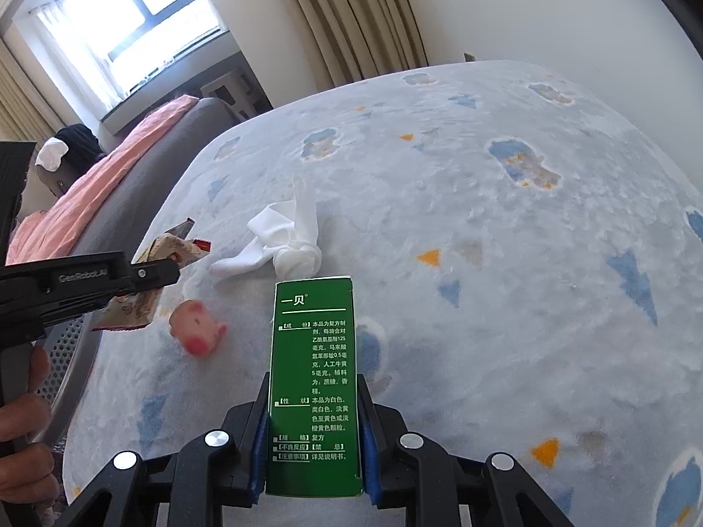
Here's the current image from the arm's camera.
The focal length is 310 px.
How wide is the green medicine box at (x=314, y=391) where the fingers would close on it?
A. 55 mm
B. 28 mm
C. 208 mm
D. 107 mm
B.
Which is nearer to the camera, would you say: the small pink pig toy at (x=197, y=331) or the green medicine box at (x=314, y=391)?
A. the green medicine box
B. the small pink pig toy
A.
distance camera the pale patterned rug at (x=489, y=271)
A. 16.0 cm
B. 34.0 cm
A.
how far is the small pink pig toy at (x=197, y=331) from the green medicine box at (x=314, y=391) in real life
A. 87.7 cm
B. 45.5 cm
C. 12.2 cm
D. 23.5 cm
C.
